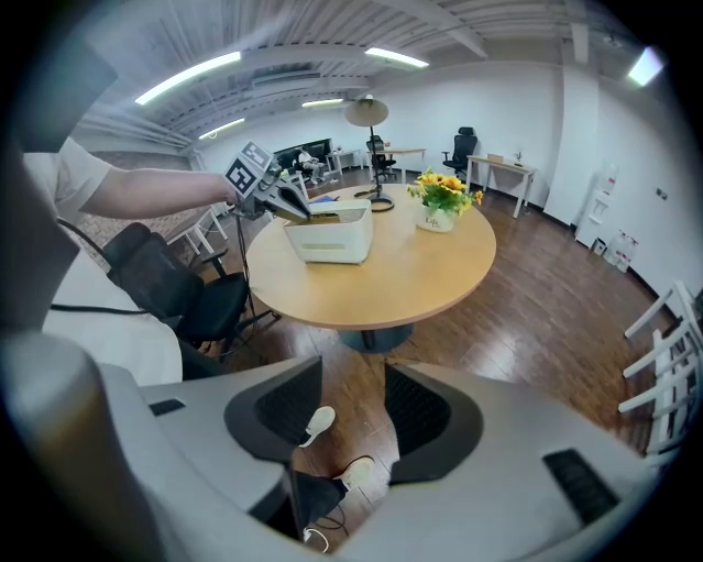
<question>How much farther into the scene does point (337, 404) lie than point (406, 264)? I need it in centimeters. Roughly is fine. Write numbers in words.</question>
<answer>Forty-two centimetres</answer>
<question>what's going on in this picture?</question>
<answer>a fisheye view over a gripper shows a person holding a device with a black and white marker over a white bin on a round wooden table, with yellow flowers and a lamp nearby in an office-like room.</answer>
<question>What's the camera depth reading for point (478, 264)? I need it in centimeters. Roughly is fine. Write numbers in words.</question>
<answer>Thirty-seven centimetres</answer>
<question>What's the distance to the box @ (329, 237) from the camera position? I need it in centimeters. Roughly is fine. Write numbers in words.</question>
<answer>Thirty-seven centimetres</answer>
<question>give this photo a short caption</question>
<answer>a gripper's view of a round table with a white bin, a lamp and yellow flowers.</answer>
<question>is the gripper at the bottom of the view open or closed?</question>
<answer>it's open, with a gap between its two jaws.</answer>
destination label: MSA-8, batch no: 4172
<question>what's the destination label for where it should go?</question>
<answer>the destination label is MSA-8.</answer>
